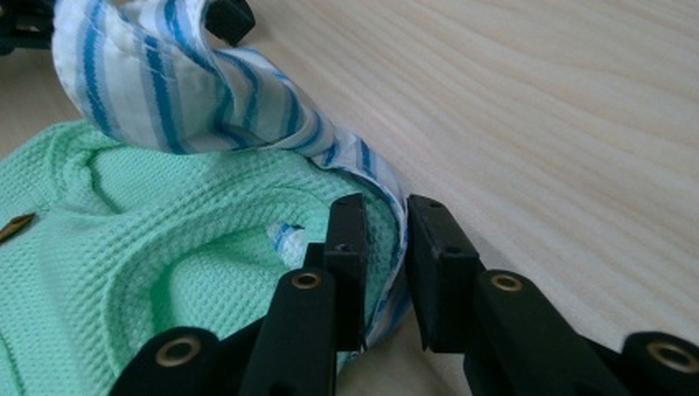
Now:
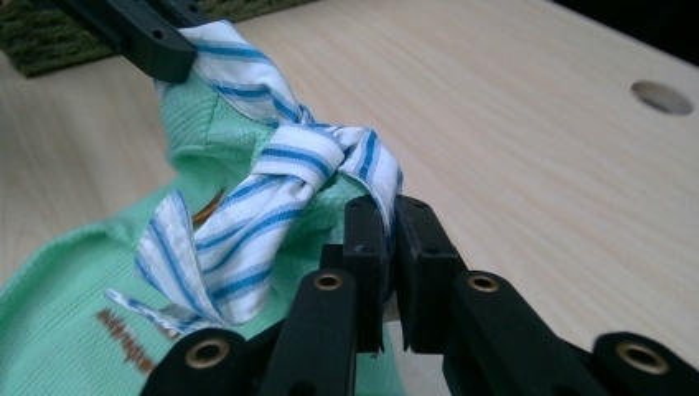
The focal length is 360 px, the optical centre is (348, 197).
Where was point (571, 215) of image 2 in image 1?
[598, 191]
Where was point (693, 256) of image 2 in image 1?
out of view
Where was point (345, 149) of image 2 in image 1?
moved
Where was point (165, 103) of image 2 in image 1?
moved
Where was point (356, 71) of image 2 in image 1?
out of view
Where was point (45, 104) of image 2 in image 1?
out of view
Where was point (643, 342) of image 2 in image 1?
on the gripper
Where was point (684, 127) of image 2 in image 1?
out of view
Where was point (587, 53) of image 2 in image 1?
out of view
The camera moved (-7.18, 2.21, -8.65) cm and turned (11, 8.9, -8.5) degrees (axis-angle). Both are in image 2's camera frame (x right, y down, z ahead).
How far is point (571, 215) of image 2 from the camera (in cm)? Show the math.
In image 1: (598, 191)
Lens distortion: small
Corrected for the turn = (598, 191) rotated by (-11, -8.9, 8.5) degrees = (521, 289)
Shift in y = 289 − 215 = 74 px
Pixels from centre = 289 − 197 = 92 px
Depth = (focal length × move down − pixels from centre × move ahead) / shift = (360 × 2.21 − 92 × (-8.65)) / 74 = (795.6 − (-795.8)) / 74 = 1591.4 / 74 = 21.5 cm
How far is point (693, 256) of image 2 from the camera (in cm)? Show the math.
In image 1: out of view, so can't triangulate
Depth by eye ≈ 20.3 cm
